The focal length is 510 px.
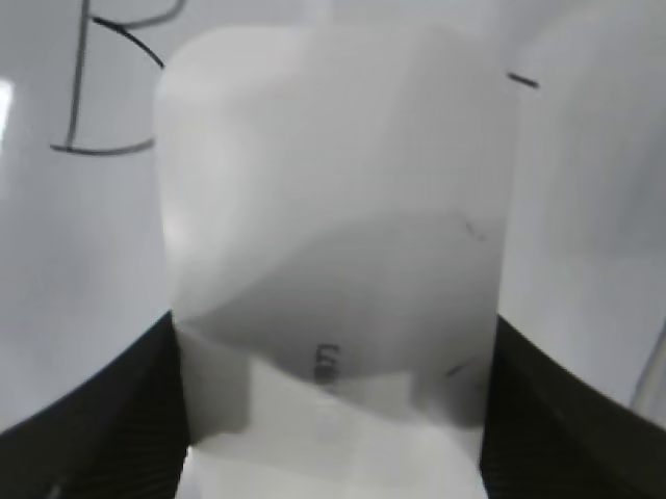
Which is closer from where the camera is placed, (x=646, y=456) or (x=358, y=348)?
(x=646, y=456)

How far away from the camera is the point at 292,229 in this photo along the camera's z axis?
0.093m

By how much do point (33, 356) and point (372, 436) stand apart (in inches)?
7.97

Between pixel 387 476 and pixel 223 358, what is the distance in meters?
0.044

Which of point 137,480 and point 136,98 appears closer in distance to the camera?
point 137,480

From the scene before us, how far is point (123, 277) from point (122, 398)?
0.550ft

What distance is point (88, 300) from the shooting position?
236mm

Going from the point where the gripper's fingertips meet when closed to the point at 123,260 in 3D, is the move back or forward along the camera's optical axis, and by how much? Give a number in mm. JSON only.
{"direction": "forward", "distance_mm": 112}

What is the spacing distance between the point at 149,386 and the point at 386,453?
0.168 feet

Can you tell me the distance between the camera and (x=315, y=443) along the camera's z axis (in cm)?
10.7

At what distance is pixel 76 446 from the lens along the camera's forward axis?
67mm

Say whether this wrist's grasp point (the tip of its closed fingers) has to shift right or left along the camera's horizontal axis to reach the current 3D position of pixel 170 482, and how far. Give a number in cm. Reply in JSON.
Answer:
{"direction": "left", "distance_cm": 3.0}

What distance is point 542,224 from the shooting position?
0.232 metres

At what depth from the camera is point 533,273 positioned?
23.7 cm

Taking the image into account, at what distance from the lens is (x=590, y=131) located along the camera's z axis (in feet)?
0.736

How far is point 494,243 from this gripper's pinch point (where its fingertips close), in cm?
13.4

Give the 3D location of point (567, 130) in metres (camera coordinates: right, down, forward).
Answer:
(0.101, -0.044, 0.224)

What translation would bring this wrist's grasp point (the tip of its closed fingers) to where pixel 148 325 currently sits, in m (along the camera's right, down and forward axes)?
(-0.086, 0.019, 0.118)

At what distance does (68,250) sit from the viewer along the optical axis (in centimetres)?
23.1

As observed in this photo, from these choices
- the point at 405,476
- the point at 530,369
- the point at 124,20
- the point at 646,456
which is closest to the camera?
the point at 646,456

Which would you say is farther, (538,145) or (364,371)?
(538,145)

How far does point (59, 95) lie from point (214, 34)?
0.232 ft

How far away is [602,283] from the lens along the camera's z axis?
23.8 centimetres

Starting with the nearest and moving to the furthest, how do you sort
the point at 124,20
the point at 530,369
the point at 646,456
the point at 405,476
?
the point at 646,456
the point at 530,369
the point at 405,476
the point at 124,20

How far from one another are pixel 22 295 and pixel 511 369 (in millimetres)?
227

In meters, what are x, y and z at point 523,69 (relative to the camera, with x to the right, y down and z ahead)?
(0.080, -0.069, 0.218)

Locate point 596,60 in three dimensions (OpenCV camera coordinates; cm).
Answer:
(11.1, -7.2, 21.8)
